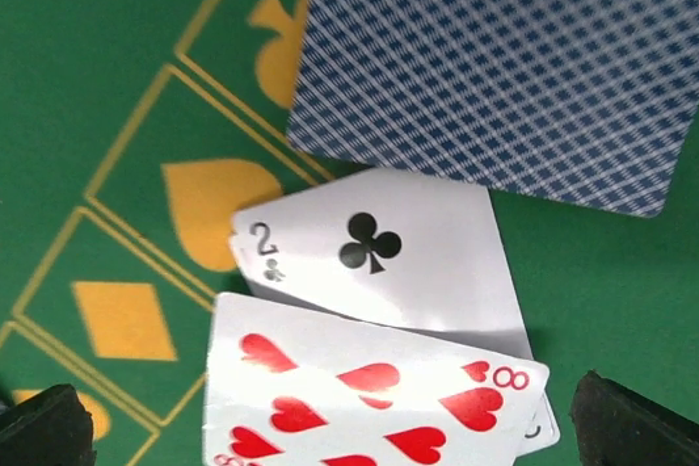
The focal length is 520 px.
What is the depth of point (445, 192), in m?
0.119
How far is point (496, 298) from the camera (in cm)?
12.6
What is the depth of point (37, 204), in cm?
13.7
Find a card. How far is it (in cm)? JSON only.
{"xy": [390, 419], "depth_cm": 13.7}
